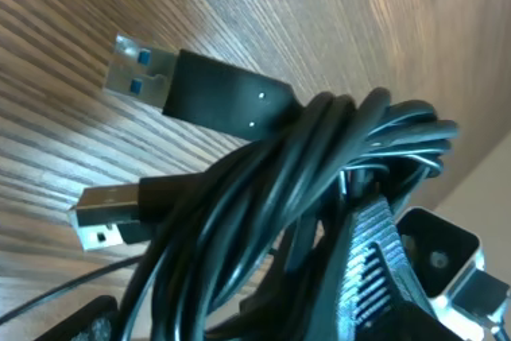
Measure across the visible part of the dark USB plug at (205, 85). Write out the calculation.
True size ≈ 1.6 cm
Edge pixels: (193, 123), (214, 59)
Size in pixels = √((214 − 193)² + (123 − 59)²) = 67 px
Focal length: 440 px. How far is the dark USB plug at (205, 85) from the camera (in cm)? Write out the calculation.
Depth = focal length × true size ÷ size in pixels = 440 × 1.6 ÷ 67 = 10.5 cm
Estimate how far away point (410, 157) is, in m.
0.13
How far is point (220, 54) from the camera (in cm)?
23.2
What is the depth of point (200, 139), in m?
0.27
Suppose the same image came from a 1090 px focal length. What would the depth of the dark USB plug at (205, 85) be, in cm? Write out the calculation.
Depth = focal length × true size ÷ size in pixels = 1090 × 1.6 ÷ 67 = 26.0 cm
